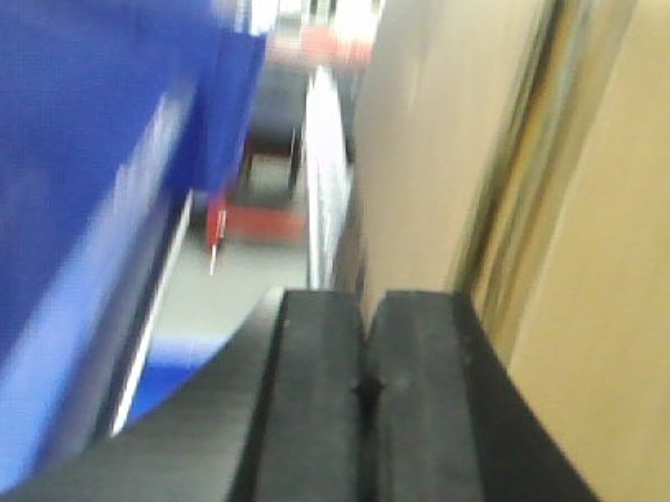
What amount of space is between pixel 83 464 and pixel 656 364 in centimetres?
22.1

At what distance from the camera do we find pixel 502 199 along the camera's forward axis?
0.900ft

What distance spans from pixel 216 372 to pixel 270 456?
0.02 m

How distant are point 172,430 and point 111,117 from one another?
1.857 ft

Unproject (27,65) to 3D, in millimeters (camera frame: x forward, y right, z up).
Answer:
(597, -227, 138)

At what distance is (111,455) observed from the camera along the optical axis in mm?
79

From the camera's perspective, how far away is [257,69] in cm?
64.3

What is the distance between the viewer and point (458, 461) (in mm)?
83

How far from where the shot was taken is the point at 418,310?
11.0 centimetres

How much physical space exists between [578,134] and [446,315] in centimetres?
14.7

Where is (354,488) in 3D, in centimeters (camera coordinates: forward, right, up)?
(8.2, 0.2, -2.3)

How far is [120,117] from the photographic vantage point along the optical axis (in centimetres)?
61.7

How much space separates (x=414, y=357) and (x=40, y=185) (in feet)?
1.81

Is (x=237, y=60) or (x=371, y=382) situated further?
(x=237, y=60)

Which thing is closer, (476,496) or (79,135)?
(476,496)

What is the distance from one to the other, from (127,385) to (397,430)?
1.514 feet

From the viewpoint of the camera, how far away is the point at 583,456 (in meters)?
0.27

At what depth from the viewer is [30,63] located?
0.60m

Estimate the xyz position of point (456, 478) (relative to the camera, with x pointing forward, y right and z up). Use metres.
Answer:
(0.081, 0.012, -0.022)

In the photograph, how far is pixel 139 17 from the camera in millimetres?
587
